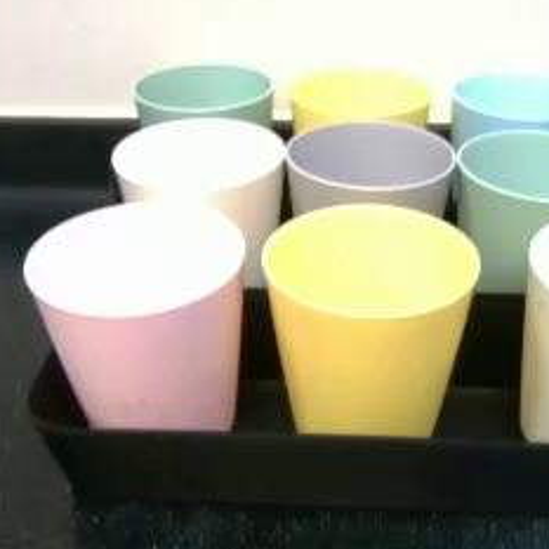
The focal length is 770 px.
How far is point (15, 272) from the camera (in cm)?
41.9
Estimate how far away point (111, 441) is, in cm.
26.3
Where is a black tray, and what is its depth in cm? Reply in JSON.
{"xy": [474, 472], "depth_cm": 26.7}
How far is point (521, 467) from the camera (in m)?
0.263
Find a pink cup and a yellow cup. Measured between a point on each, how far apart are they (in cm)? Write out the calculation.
Pink cup: at (133, 267), depth ≈ 28.1 cm
Yellow cup: at (368, 265), depth ≈ 30.1 cm
Gap across the image ≈ 8.8 cm
Depth gap = 30.1 - 28.1 = 2.0 cm
Straight-line distance = √(gap across the image² + depth gap²) = √(8.8² + 2.0²) = 9.0 cm
